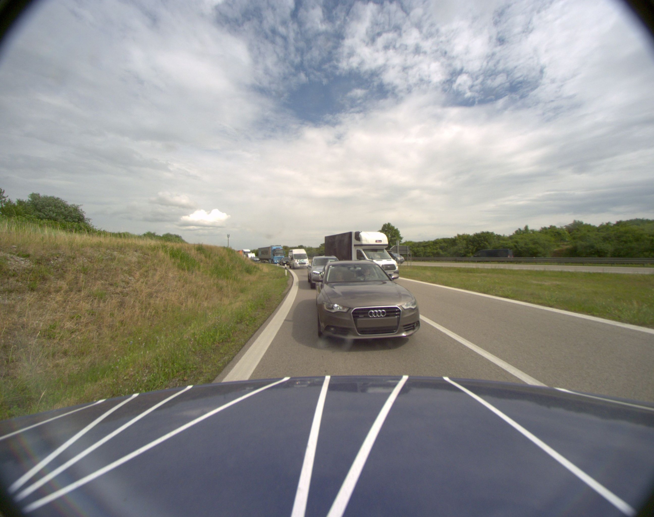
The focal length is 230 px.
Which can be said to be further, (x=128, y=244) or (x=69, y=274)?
(x=128, y=244)

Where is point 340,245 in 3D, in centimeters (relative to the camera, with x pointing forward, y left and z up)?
(1618, -87, 107)

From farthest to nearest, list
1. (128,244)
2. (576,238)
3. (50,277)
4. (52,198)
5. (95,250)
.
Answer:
(52,198), (576,238), (128,244), (95,250), (50,277)

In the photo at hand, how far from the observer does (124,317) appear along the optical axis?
626 cm

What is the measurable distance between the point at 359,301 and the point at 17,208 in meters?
60.1

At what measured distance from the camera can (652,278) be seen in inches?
579

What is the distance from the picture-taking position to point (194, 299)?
9408 millimetres

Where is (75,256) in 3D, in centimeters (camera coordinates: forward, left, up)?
(750, 826, 16)

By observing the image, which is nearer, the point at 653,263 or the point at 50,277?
the point at 50,277

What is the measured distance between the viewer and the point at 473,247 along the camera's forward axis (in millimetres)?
53477

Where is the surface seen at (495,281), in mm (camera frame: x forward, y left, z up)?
(15642, -11396, -1412)

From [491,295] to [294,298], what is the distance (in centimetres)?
771

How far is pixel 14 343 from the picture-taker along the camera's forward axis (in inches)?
166

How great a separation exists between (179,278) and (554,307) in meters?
13.8

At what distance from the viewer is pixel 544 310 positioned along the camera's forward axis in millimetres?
6546

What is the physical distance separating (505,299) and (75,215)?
243 ft

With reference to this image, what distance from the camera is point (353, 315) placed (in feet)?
11.9

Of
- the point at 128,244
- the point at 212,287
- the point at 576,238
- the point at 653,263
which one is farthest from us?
the point at 576,238

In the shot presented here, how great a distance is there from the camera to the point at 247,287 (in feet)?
47.5

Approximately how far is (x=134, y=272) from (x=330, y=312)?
30.3ft

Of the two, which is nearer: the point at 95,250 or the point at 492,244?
the point at 95,250

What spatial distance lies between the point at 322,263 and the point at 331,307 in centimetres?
1051

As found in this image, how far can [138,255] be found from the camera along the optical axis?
10800 mm
